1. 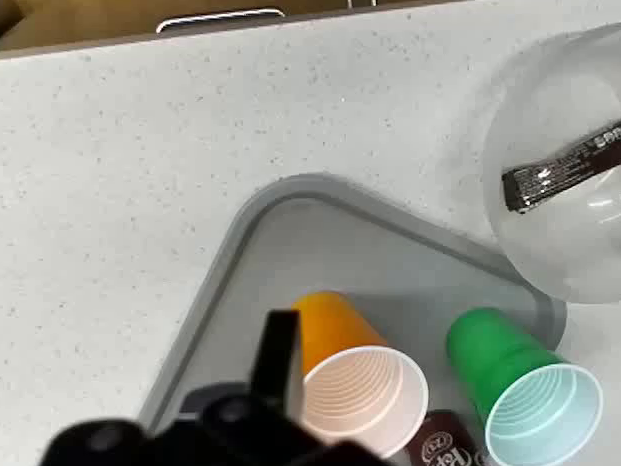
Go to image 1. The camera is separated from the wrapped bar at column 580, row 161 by fifty-five centimetres.
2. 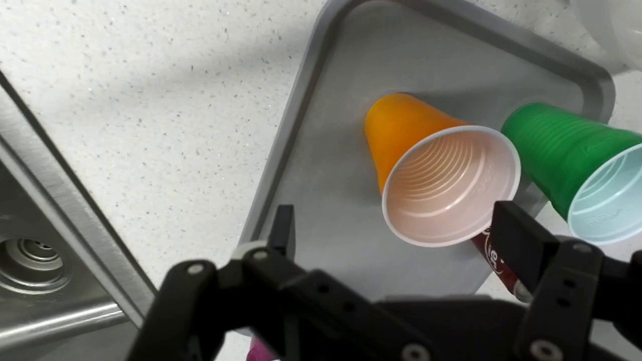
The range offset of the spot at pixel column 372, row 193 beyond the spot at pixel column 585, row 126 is nine centimetres.
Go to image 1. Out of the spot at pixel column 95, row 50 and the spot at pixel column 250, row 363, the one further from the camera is the spot at pixel column 250, row 363.
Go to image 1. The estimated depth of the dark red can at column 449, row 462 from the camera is fifty-seven centimetres.
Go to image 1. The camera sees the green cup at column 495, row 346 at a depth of fifty-four centimetres.
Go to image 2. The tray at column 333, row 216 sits thirty-nine centimetres from the camera.
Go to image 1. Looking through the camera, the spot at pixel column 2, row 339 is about fifty-three centimetres away.
